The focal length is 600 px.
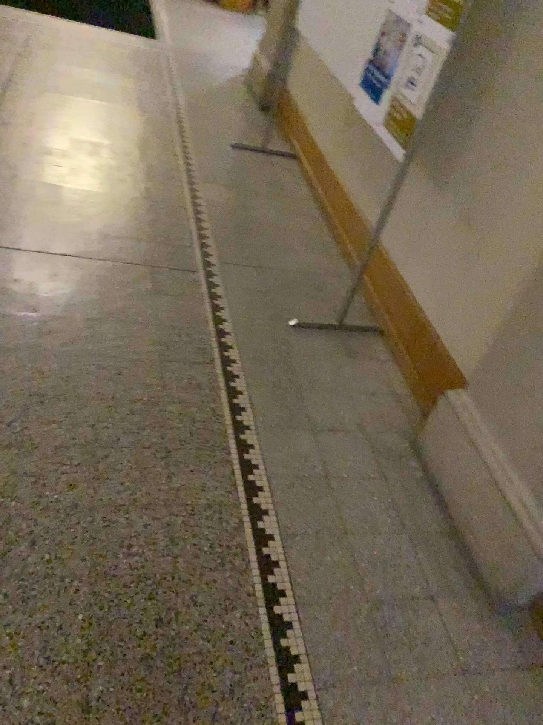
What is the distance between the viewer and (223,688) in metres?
1.32

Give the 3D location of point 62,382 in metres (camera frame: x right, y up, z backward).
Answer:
(-0.66, -0.09, -1.89)

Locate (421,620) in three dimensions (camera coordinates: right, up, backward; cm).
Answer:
(39, -69, -156)

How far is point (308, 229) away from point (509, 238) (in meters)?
1.42

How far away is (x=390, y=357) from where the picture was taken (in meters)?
2.47

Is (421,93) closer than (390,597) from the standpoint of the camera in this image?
No

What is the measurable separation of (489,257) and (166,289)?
1.24 meters

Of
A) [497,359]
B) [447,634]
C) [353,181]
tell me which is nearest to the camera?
[447,634]

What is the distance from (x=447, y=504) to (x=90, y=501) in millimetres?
1077

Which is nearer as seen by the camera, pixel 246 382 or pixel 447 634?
pixel 447 634

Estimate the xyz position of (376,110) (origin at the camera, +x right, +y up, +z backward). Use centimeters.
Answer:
(40, 92, -225)

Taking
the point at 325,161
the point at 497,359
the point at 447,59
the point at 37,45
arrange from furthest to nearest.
1. the point at 37,45
2. the point at 325,161
3. the point at 447,59
4. the point at 497,359

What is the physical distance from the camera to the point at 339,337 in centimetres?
249

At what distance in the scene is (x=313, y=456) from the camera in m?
1.92

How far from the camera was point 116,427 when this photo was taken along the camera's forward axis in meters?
1.80

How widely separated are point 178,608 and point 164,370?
849mm

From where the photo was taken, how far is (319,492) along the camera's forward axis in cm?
181

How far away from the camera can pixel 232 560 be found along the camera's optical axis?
157 centimetres

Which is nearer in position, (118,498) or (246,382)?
(118,498)

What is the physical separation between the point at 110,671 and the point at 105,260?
1.64 meters

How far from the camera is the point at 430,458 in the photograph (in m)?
2.00

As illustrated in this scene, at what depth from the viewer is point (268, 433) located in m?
1.96

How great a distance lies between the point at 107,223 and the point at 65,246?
29 centimetres
